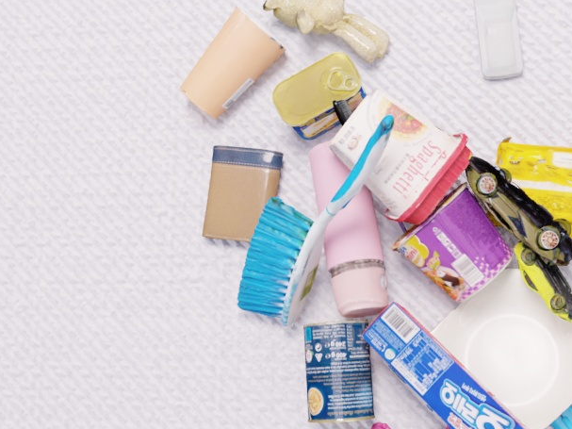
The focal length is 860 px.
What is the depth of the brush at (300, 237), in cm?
92.4
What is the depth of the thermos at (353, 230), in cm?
99.4
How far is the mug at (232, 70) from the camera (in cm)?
104.6
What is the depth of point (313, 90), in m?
0.986
